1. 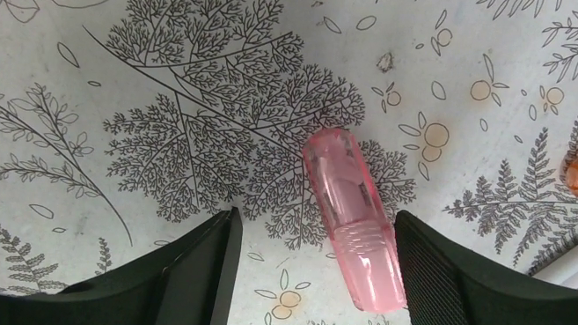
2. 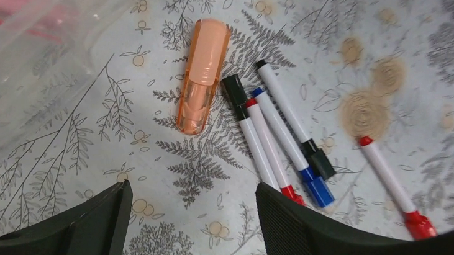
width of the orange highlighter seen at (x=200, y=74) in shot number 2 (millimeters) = 25
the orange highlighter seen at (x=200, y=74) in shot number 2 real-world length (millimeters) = 85
